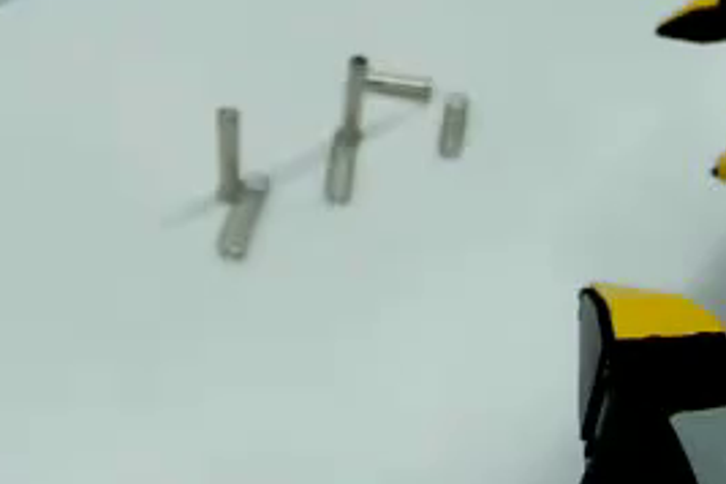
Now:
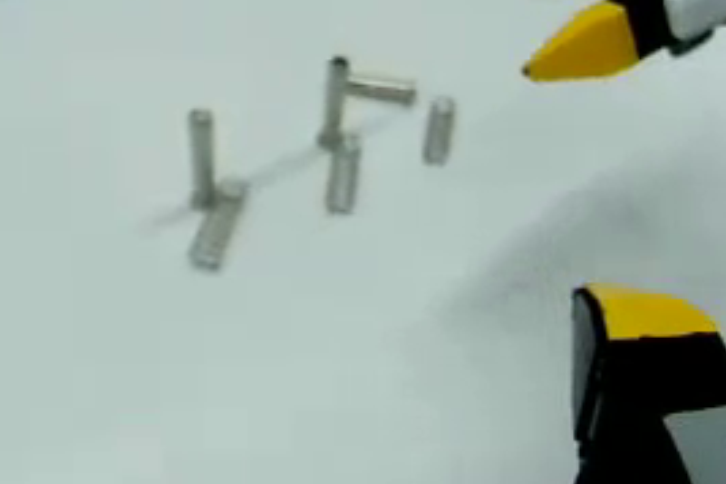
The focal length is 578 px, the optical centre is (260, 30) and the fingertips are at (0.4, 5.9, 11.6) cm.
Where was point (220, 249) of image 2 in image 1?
[244, 240]
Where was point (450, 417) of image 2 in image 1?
[463, 406]
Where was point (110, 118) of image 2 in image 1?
[134, 115]
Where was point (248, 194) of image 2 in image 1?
[271, 188]
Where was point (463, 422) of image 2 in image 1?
[476, 411]
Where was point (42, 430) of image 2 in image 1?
[55, 422]
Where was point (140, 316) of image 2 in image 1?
[165, 306]
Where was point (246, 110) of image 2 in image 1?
[266, 106]
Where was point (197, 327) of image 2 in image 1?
[216, 320]
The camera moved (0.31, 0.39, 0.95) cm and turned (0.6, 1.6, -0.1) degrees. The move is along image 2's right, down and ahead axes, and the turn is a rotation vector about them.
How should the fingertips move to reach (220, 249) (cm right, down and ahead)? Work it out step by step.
Match in image 1: (244, 240)
Lens distortion: small
Corrected for the turn = (244, 240) rotated by (-0.6, -1.6, 0.1) degrees = (227, 247)
Shift in x = 227 - 220 = 7 px, too small to triangulate
Depth by eye ≈ 26.8 cm
Right of the camera ≈ -2.0 cm
Down from the camera ≈ 10.7 cm
Offset = (right, down, depth) - fingertips = (-2.0, 10.7, 26.8) - (0.4, 5.9, 11.6) = (-2.4, 4.8, 15.2) cm
Is that point where the fingertips would close? no
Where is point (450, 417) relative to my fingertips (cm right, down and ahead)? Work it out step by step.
Match in image 1: (463, 406)
Lens distortion: too large to triangulate
Depth by eye ≈ 18.8 cm
Right of the camera ≈ 7.7 cm
Down from the camera ≈ 15.8 cm
Offset = (right, down, depth) - fingertips = (7.7, 15.8, 18.8) - (0.4, 5.9, 11.6) = (7.3, 9.9, 7.2) cm
Is that point where the fingertips would close? no
